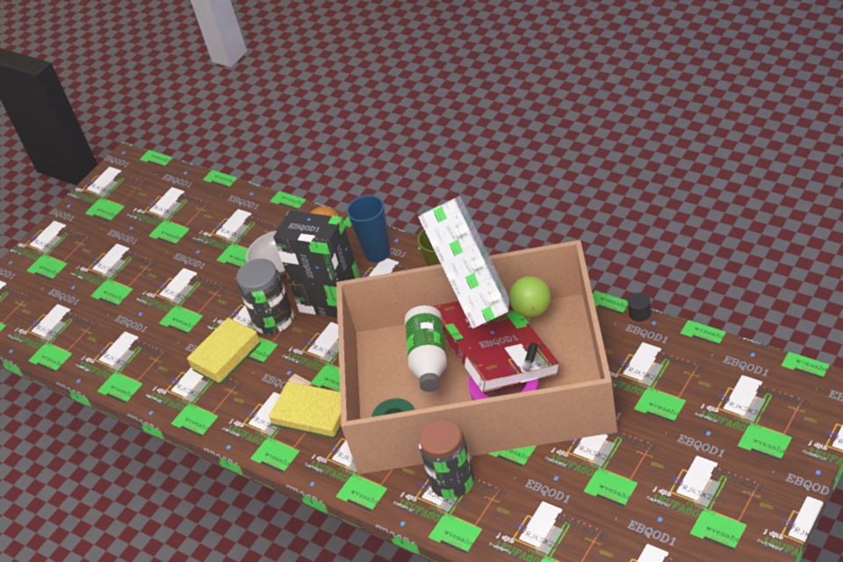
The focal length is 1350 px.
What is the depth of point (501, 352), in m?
2.072
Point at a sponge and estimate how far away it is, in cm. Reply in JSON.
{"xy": [307, 410], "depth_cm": 213.7}
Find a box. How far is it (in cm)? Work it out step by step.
Position in the image: (315, 259)
Opposite edges: (285, 272), (352, 252)
Apparent size = sqrt((352 - 285)**2 + (272 - 252)**2) = 70 px
Actual size ~ 11.6 cm
Depth = focal length * actual size / apparent size = 1350 * 11.6 / 70 = 223.7 cm
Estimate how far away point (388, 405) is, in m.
2.120
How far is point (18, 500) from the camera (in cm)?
310.7
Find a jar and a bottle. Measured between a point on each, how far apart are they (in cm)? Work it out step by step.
Jar: pixel (446, 458), depth ~ 193.1 cm
Bottle: pixel (425, 346), depth ~ 203.8 cm
Offset across the image ~ 15.9 cm
Depth offset = 203.8 - 193.1 = 10.7 cm
Straight-line distance = sqrt(offset across the image**2 + depth offset**2) = sqrt(15.9**2 + 10.7**2) = 19.2 cm
